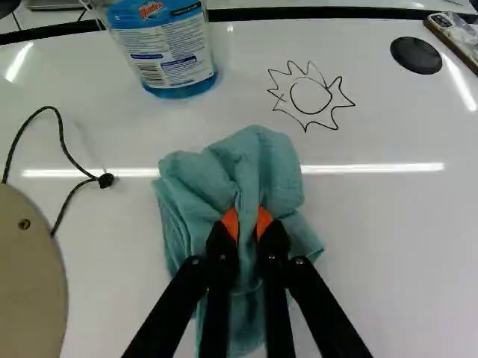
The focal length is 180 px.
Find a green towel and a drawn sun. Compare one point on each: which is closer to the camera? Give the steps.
Green towel: at (258, 164), depth ≈ 16.2 cm
Drawn sun: at (311, 98), depth ≈ 26.6 cm
Comparison: 16.2 < 26.6
Closer to the camera: green towel
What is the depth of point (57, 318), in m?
0.18
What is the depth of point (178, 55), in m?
0.21
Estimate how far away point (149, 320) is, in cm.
8.8
